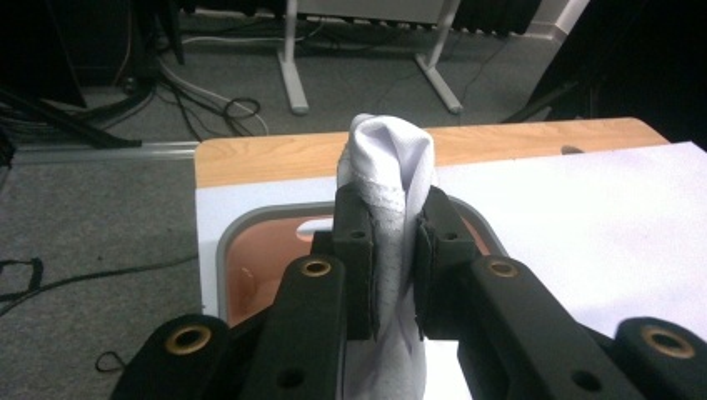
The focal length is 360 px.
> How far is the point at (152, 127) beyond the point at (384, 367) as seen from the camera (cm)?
121.2 centimetres
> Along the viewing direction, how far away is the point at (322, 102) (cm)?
156.8 centimetres
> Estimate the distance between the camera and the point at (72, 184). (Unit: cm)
110.2 centimetres
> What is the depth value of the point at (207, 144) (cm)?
43.0 centimetres
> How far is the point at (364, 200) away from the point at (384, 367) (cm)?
4.1 centimetres
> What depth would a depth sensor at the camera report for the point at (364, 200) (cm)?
9.6 centimetres
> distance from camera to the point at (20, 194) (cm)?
104.7 centimetres
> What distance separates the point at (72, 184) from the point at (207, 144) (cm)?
96.3 centimetres
